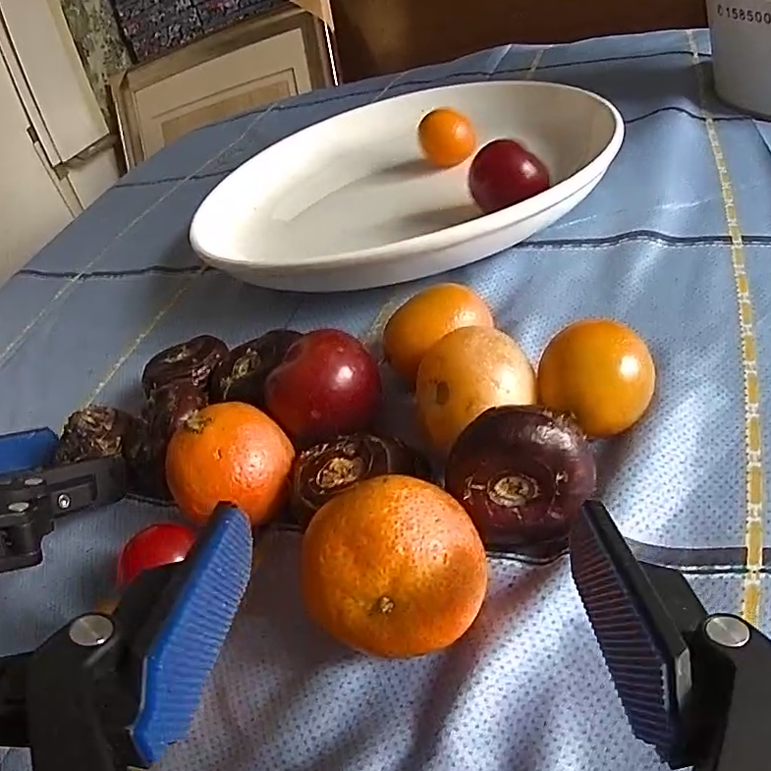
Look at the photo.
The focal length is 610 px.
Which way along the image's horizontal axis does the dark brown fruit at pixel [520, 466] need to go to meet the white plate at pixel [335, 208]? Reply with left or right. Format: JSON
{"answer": "left"}
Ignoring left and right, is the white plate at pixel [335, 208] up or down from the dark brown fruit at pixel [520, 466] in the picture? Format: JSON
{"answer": "up"}
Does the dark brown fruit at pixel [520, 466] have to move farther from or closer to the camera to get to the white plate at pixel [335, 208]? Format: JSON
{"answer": "farther"}
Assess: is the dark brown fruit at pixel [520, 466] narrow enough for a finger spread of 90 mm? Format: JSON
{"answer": true}
